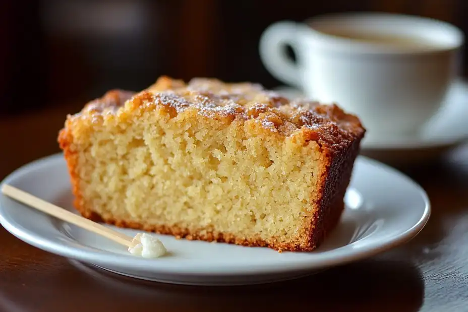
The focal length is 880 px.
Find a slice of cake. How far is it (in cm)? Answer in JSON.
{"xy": [212, 162], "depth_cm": 34.0}
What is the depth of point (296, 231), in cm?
33.2
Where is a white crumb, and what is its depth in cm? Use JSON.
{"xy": [147, 246], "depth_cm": 31.8}
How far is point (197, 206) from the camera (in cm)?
34.7
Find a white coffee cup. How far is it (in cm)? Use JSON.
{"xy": [368, 65], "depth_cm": 45.3}
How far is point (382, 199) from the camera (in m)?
0.369
